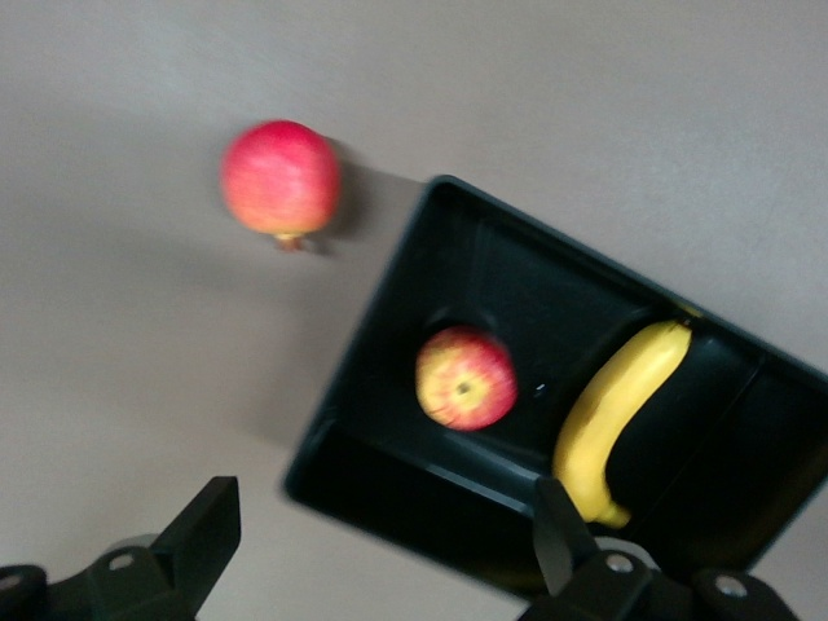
Tell me the sideways distance I'd have to cover to line up with the small red apple @ (x=467, y=384). Use mm.

Right: 44 mm

Relative to where the hand is now, is the banana left or right?

Right

how far away is the banana from the camera in this shot
Use mm.

370 mm

Tool tip moves 300 mm along its heading. Still short of the small red apple @ (x=467, y=384) afterwards?

Nope

